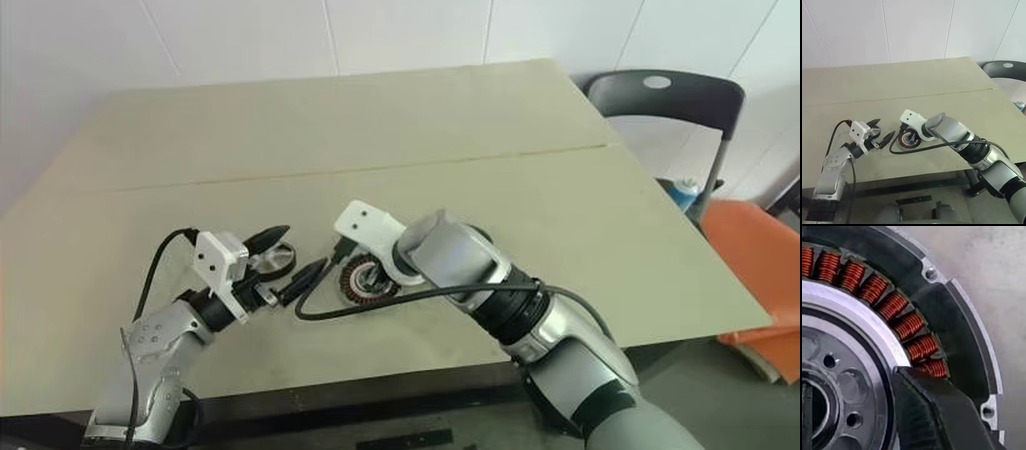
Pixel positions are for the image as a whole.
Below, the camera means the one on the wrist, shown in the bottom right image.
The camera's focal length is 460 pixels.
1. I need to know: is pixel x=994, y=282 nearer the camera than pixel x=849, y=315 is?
nope
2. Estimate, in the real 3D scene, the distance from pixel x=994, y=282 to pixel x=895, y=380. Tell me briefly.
About 50 mm, straight-line.
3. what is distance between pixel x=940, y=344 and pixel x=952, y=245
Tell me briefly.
About 31 mm.
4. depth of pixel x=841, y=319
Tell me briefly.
102 mm, roughly.
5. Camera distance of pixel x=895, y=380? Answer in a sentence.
I'd estimate 93 mm.
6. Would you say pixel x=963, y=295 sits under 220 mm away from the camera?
yep
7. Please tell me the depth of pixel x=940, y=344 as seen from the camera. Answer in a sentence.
The camera is 111 mm from pixel x=940, y=344.
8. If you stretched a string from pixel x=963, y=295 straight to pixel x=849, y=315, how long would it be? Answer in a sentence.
That's roughly 26 mm.
